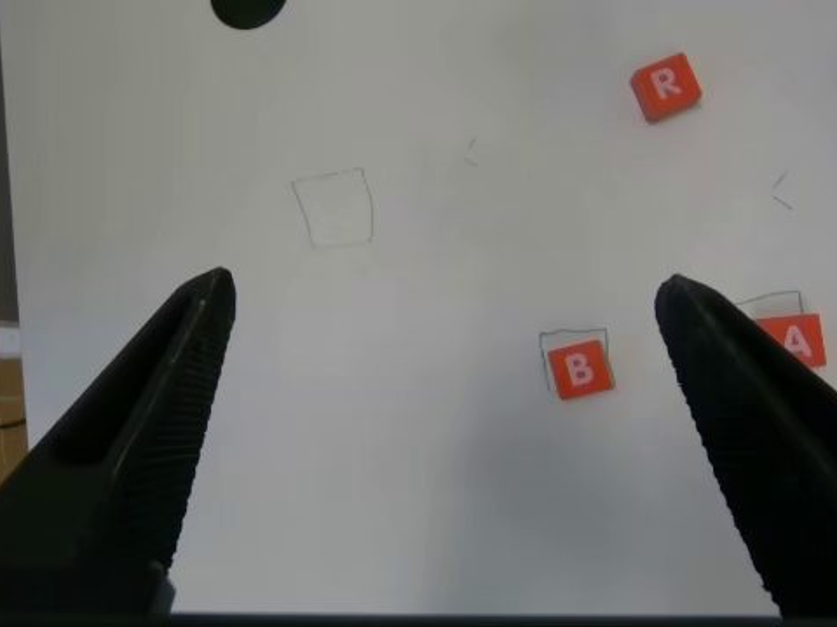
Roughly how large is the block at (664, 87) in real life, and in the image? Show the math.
True size ~ 3.2 cm
Edge pixels: (639, 99), (693, 75)
Size in pixels = sqrt((693 - 639)**2 + (99 - 75)**2) = 59 px
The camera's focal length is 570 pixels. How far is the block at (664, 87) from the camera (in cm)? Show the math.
Distance = focal length * true size / size in pixels = 570 * 3.2 / 59 = 30.9 cm
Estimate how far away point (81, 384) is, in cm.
38.9
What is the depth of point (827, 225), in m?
0.323
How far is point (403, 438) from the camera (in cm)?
35.3
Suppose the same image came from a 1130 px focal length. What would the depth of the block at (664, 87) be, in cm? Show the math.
Distance = focal length * true size / size in pixels = 1130 * 3.2 / 59 = 61.3 cm
